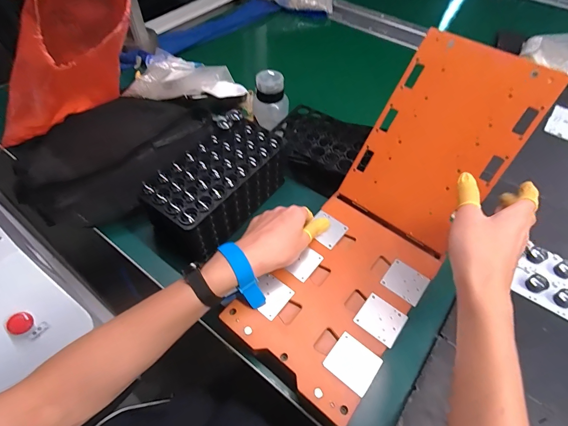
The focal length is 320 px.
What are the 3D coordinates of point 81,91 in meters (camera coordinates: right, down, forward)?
(-0.333, -0.199, 0.532)

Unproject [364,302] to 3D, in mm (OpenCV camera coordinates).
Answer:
(95, 106, 381)

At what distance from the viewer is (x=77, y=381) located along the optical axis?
0.970ft

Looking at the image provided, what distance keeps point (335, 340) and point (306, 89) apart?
0.785 metres

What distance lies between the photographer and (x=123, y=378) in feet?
1.027

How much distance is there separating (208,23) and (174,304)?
32.47 inches

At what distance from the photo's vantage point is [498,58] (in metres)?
0.367

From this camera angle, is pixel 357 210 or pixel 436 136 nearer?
pixel 436 136

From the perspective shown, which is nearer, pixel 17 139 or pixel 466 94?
pixel 466 94

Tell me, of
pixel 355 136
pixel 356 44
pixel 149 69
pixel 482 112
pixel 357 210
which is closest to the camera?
pixel 482 112

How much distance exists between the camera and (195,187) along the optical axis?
410mm

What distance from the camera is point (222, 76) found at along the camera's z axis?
2.066ft

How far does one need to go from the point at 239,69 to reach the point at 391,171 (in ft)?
2.114

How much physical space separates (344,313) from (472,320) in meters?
0.145

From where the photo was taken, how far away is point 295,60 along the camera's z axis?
92.0 centimetres

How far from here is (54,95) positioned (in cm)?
50.9

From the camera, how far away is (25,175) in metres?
0.496

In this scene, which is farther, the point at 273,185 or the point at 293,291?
the point at 273,185

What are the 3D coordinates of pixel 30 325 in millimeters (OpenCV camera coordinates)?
(-356, 158, 454)

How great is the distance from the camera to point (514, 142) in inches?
14.38

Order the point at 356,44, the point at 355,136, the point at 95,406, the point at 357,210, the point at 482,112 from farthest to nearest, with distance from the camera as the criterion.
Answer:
1. the point at 356,44
2. the point at 355,136
3. the point at 357,210
4. the point at 482,112
5. the point at 95,406

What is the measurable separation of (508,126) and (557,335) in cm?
25.8

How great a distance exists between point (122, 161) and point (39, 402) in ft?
1.101
